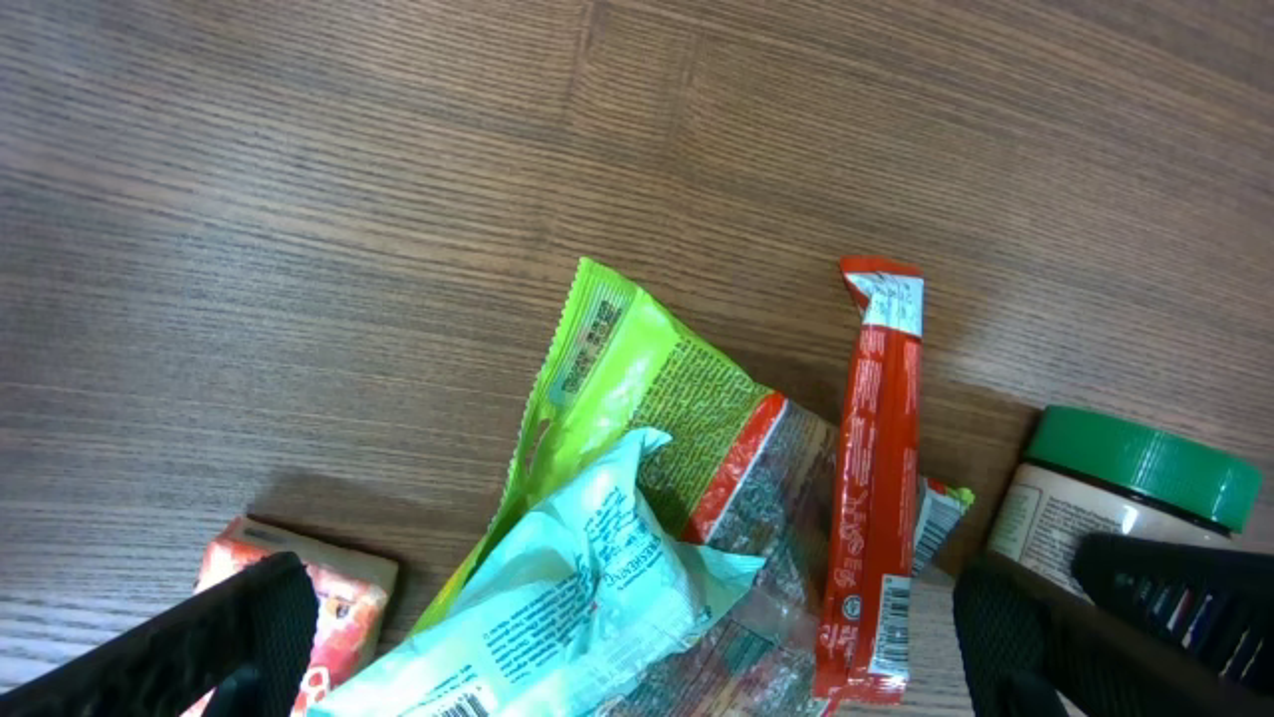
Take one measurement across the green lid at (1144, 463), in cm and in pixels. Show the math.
Physical span ≈ 2.0 cm
Endpoints: (1135, 490), (1155, 432)
Apparent span = √((1155 − 1135)² + (490 − 432)²) = 61 px
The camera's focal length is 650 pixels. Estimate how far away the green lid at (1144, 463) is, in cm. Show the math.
Distance from the camera = focal length × physical span ÷ apparent span = 650 × 2.0 ÷ 61 = 21.3 cm
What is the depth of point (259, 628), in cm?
8.2
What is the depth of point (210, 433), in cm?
20.0
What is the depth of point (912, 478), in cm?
21.9
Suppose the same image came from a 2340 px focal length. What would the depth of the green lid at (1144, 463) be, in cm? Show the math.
Distance from the camera = focal length × physical span ÷ apparent span = 2340 × 2.0 ÷ 61 = 76.7 cm
